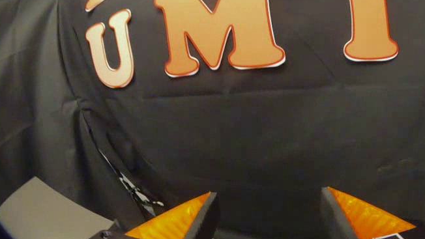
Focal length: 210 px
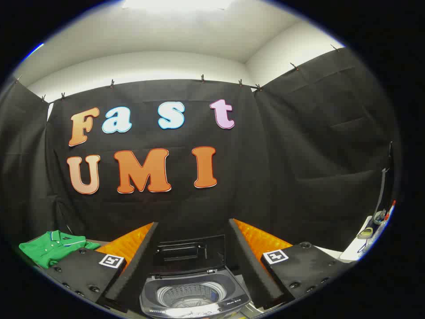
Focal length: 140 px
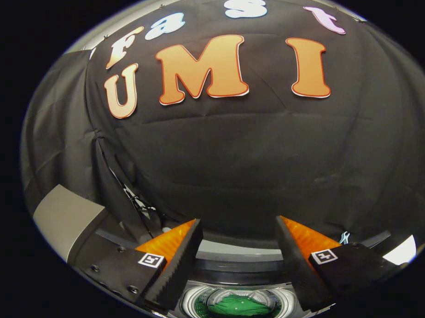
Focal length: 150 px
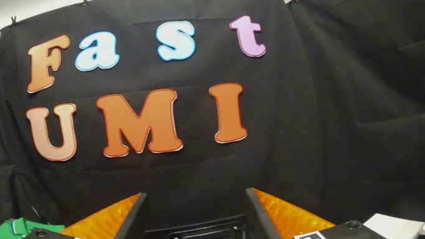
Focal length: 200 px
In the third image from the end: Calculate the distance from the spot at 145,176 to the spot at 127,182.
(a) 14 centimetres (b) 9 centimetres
a
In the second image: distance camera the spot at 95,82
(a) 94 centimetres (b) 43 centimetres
a
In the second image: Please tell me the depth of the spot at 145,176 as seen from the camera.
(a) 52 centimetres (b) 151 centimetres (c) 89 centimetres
c
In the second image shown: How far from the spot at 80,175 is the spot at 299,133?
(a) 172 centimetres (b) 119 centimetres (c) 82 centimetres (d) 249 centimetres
a
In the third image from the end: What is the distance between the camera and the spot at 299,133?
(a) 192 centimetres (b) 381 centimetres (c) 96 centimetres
c
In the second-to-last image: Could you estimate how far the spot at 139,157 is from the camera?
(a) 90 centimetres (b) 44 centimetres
a
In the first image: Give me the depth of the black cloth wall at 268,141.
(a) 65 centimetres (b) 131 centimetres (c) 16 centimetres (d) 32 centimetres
a
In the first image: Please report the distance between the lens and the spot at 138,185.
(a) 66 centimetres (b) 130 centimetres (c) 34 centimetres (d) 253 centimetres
b
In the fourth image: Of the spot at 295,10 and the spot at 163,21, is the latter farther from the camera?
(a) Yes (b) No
b
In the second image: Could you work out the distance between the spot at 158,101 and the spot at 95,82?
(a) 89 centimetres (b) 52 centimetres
a
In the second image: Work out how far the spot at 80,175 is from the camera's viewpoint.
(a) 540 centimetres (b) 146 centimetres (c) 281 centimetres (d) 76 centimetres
d
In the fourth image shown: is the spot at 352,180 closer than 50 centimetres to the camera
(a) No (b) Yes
a
